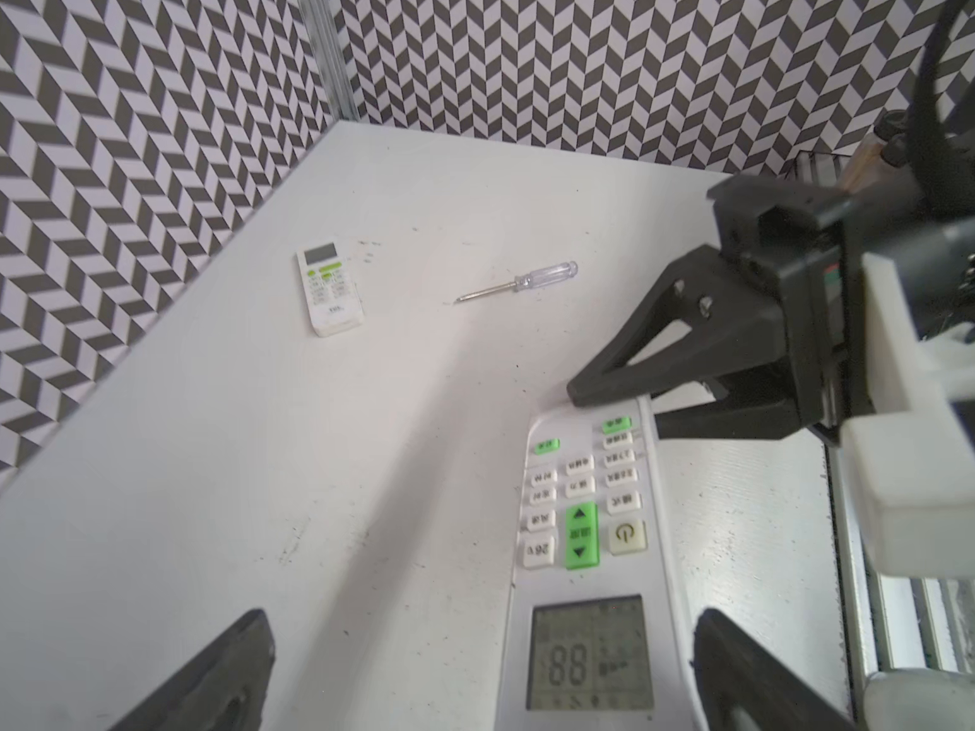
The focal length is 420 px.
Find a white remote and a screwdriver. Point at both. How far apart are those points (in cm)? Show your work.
White remote: at (335, 306), depth ~ 47.3 cm
Screwdriver: at (562, 271), depth ~ 48.6 cm
Gap in the image plane ~ 25.9 cm
Depth gap = 48.6 - 47.3 = 1.3 cm
Distance = sqrt(gap in the image plane**2 + depth gap**2) = sqrt(25.9**2 + 1.3**2) = 25.9 cm
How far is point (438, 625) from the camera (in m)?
0.32
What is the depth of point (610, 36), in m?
0.57
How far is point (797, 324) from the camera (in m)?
0.15
